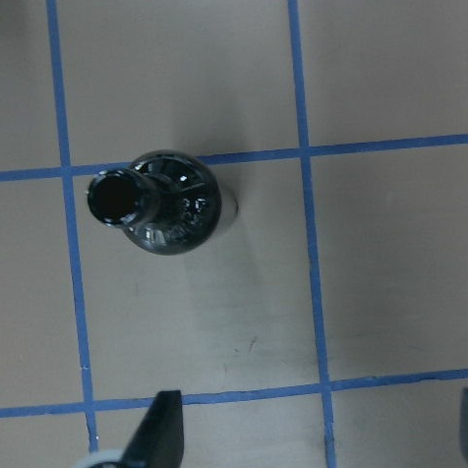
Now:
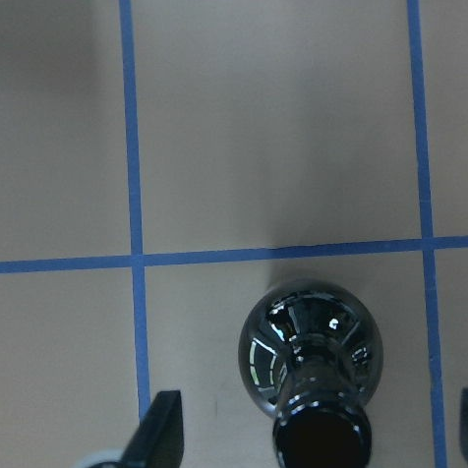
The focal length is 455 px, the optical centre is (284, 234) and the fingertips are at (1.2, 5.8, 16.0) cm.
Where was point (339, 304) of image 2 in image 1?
[193, 169]
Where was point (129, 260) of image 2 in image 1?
[59, 171]
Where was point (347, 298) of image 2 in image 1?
[202, 168]
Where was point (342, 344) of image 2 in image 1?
[182, 190]
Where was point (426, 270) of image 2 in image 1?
[303, 173]
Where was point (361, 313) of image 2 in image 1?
[208, 179]
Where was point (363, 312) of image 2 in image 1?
[210, 179]
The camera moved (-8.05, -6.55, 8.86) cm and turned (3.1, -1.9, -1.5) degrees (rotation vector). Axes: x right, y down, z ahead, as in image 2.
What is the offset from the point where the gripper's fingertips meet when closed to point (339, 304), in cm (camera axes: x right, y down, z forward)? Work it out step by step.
Same point in image 1: (193, 169)
Lens distortion: small
Corrected for the turn = (193, 169) rotated by (-3.1, 1.9, 1.5) degrees = (211, 192)
Disparity in x = 211 - 339 = -128 px
Pixels from centre = 211 - 284 = -73 px
Depth = (focal length × move right - pixels from centre × move ahead) / disparity = (455 × (-8.05) - (-73) × 8.86) / (-128) = (-3662.75 - (-646.78)) / (-128) = -3015.97 / (-128) = 23.6 cm
Right of the camera = (x - centre x) × depth / focal length = (339 - 284) × 23.6 / 455 = 2.9 cm
Down from the camera = (y - centre y) × depth / focal length = (304 - 234) × 23.6 / 455 = 3.6 cm
Offset = (right, down, depth) - fingertips = (2.9, 3.6, 23.6) - (1.2, 5.8, 16.0) = (1.7, -2.2, 7.6) cm
Is that point where the fingertips would close? no
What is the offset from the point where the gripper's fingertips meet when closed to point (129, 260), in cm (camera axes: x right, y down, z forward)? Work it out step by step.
Same point in image 1: (59, 171)
Lens distortion: small
Corrected for the turn = (59, 171) rotated by (-3.1, 1.9, 1.5) degrees = (80, 191)
Disparity in y = 191 - 260 = -69 px
Pixels from centre = 191 - 234 = -43 px
Depth = (focal length × move down - pixels from centre × move ahead) / disparity = (455 × (-6.55) - (-43) × 8.86) / (-69) = (-2980.25 - (-380.98)) / (-69) = -2599.27 / (-69) = 37.7 cm
Right of the camera = (x - centre x) × depth / focal length = (129 - 284) × 37.7 / 455 = -12.8 cm
Down from the camera = (y - centre y) × depth / focal length = (260 - 234) × 37.7 / 455 = 2.2 cm
Offset = (right, down, depth) - fingertips = (-12.8, 2.2, 37.7) - (1.2, 5.8, 16.0) = (-14.0, -3.6, 21.7) cm
Is that point where the fingertips would close? no
